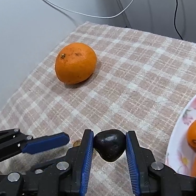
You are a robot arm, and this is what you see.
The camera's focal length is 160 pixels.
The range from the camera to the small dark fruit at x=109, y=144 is 11.4 centimetres.
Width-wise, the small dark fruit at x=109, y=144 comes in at 2.4 centimetres.
